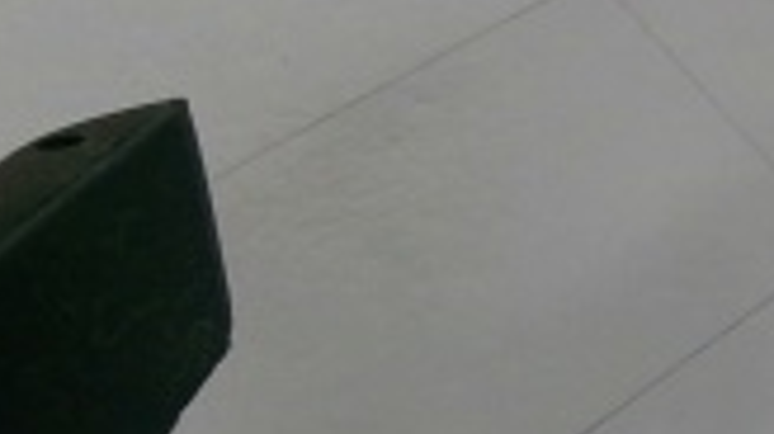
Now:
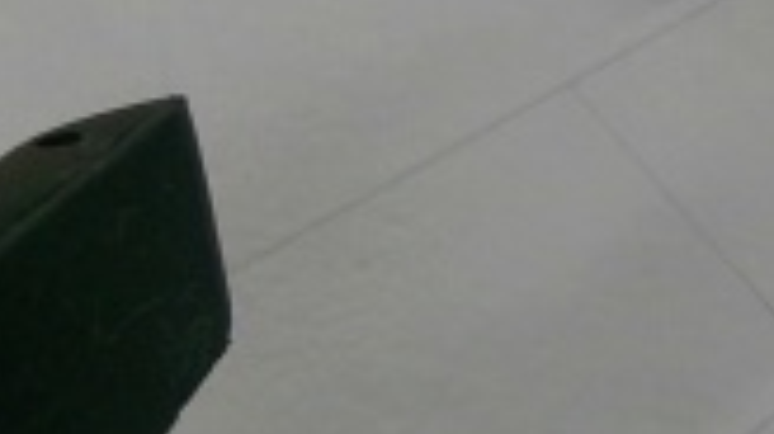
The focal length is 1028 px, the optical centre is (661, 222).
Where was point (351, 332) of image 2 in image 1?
[384, 204]
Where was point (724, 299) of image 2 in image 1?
[745, 176]
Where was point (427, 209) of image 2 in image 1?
[457, 92]
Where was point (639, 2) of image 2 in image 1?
out of view
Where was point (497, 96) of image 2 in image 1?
out of view
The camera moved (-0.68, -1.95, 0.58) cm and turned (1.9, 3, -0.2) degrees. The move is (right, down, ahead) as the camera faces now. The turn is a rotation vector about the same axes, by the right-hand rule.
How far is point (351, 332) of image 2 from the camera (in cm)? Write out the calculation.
In image 1: (384, 204)
Lens distortion: small
Corrected for the turn = (384, 204) rotated by (-1.9, -3, 0.2) degrees = (325, 237)
Disparity in y = 237 - 332 = -95 px
Pixels from centre = 237 - 222 = 15 px
Depth = (focal length * move down - pixels from centre * move ahead) / disparity = (1028 * (-1.95) - 15 * 0.58) / (-95) = (-2004.6 - 8.7) / (-95) = -2013.3 / (-95) = 21.2 cm
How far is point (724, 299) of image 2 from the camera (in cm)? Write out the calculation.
In image 1: (745, 176)
Lens distortion: small
Corrected for the turn = (745, 176) rotated by (-1.9, -3, 0.2) degrees = (691, 210)
Disparity in y = 210 - 299 = -89 px
Pixels from centre = 210 - 222 = -12 px
Depth = (focal length * move down - pixels from centre * move ahead) / disparity = (1028 * (-1.95) - (-12) * 0.58) / (-89) = (-2004.6 - (-6.96)) / (-89) = -1997.64 / (-89) = 22.4 cm
